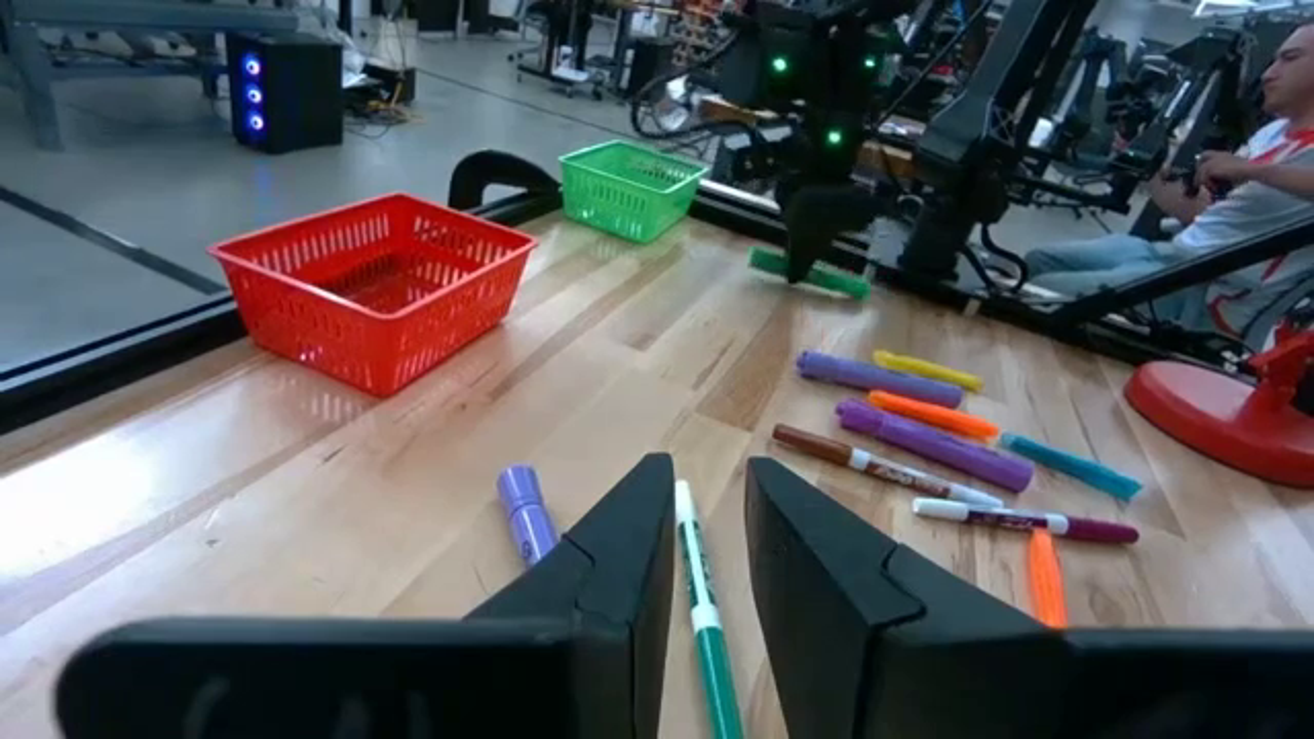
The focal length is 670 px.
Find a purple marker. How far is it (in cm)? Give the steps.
Pixel: (865, 419)
Edges: (836, 409), (1028, 479)
Size in pixels = sqrt((1028 - 836)**2 + (479 - 409)**2) = 204 px
True size ~ 12.5 cm
Distance from the camera = focal length * true size / size in pixels = 670 * 12.5 / 204 = 41.1 cm
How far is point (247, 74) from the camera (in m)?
3.211
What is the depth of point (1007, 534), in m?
0.370
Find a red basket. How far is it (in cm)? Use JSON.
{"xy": [372, 284], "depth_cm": 44.6}
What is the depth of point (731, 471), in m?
0.365
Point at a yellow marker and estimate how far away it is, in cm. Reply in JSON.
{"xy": [896, 362], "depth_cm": 52.5}
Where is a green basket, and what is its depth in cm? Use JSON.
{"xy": [631, 185], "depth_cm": 62.5}
